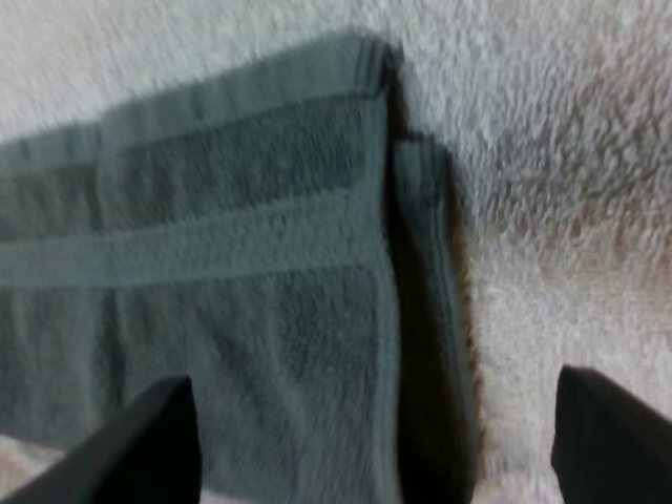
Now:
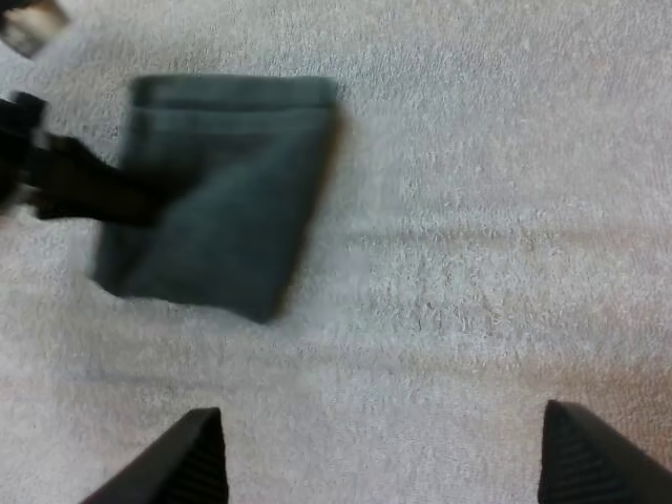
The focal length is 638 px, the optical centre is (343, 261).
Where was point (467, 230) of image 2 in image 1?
out of view
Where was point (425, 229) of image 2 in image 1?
out of view
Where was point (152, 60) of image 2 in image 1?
out of view
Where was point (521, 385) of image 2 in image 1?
out of view
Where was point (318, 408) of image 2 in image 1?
out of view
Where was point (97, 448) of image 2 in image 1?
out of view
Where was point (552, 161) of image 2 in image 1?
out of view
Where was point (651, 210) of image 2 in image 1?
out of view
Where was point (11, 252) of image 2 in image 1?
out of view
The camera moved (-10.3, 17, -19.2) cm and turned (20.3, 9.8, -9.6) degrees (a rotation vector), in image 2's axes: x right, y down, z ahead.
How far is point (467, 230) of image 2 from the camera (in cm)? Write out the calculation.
Match in image 1: out of view, so can't triangulate
Depth ≈ 33.3 cm
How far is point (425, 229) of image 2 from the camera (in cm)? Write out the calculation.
Match in image 1: out of view, so can't triangulate
Depth ≈ 34.3 cm
